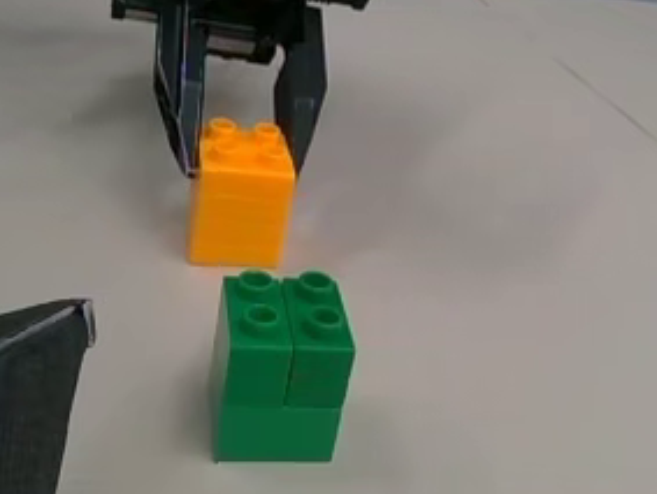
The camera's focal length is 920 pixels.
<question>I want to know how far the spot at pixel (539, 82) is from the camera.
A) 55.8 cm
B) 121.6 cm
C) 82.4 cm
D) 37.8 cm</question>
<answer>A</answer>
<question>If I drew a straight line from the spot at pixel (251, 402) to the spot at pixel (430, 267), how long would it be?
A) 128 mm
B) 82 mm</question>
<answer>A</answer>
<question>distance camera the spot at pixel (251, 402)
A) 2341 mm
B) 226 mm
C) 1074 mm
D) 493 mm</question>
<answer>B</answer>
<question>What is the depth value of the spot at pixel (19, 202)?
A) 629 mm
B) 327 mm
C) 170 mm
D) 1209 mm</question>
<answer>B</answer>
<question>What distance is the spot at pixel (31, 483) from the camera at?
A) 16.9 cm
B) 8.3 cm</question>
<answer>B</answer>
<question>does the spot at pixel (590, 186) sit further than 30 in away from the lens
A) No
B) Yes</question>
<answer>A</answer>
